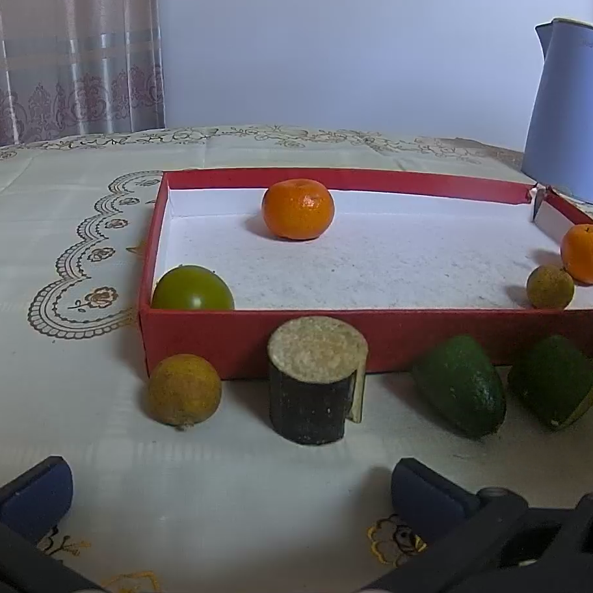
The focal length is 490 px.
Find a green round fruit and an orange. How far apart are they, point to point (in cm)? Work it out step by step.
Green round fruit: at (186, 287), depth ~ 19.5 cm
Orange: at (295, 208), depth ~ 28.9 cm
Offset in the image plane ~ 8.3 cm
Depth offset = 28.9 - 19.5 = 9.4 cm
Straight-line distance = sqrt(offset in the image plane**2 + depth offset**2) = sqrt(8.3**2 + 9.4**2) = 12.5 cm
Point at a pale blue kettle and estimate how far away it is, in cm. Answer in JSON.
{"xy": [580, 149], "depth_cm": 44.6}
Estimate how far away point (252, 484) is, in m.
0.157
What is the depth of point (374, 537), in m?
0.137
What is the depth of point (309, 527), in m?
0.142
